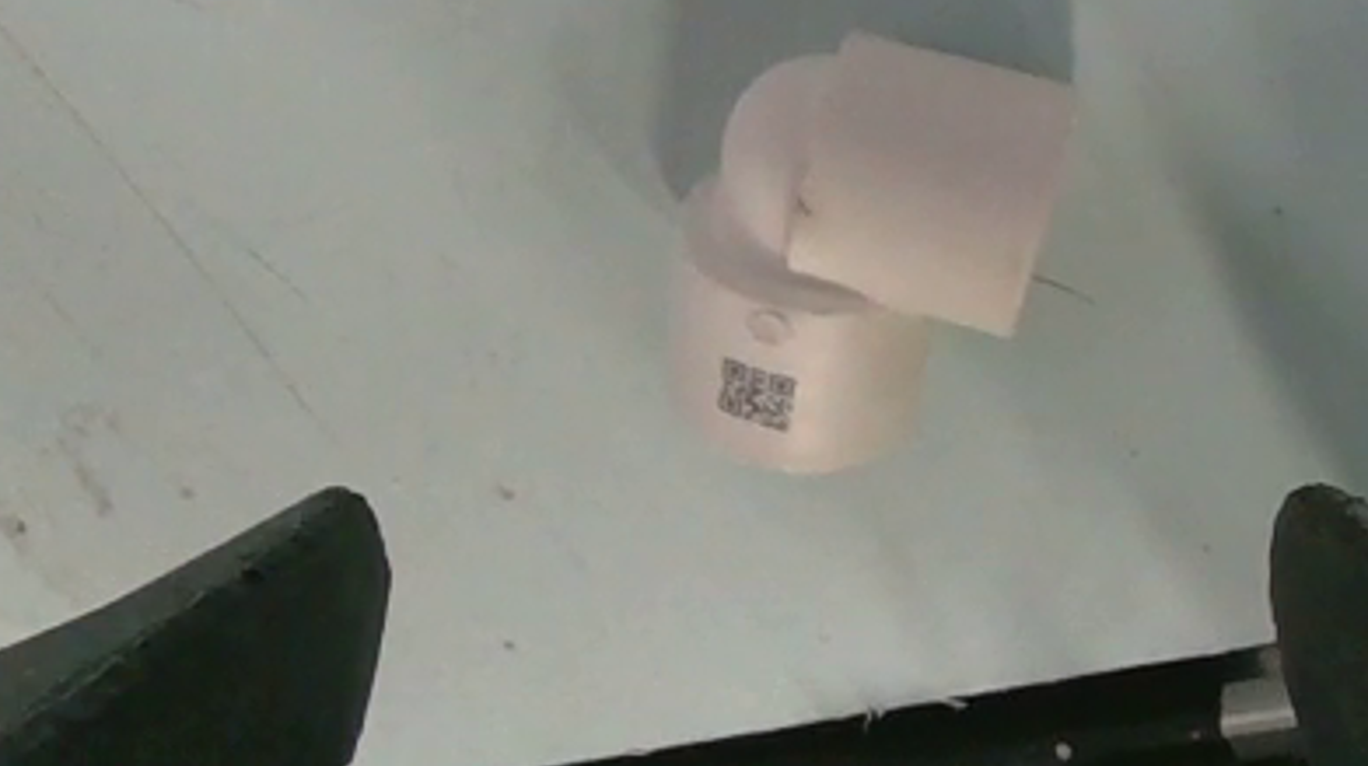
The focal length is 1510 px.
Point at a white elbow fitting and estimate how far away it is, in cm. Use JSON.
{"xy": [872, 208], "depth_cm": 18.4}
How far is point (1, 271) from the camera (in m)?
0.29
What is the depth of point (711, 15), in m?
0.21
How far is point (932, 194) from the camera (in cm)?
18.2
